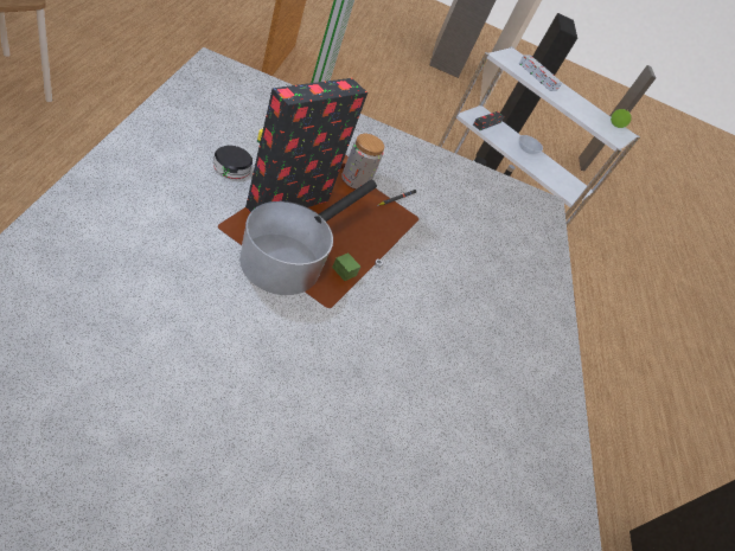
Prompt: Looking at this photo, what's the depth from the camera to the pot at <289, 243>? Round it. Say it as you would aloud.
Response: one hundred sixteen centimetres

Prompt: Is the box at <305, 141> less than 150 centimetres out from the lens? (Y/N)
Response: Y

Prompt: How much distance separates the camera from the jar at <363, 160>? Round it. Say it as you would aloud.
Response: one hundred thirty centimetres

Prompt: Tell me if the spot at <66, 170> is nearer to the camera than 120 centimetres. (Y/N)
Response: N

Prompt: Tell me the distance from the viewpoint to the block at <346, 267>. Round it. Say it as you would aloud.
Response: one hundred thirteen centimetres

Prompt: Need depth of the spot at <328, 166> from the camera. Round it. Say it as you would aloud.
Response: one hundred nineteen centimetres

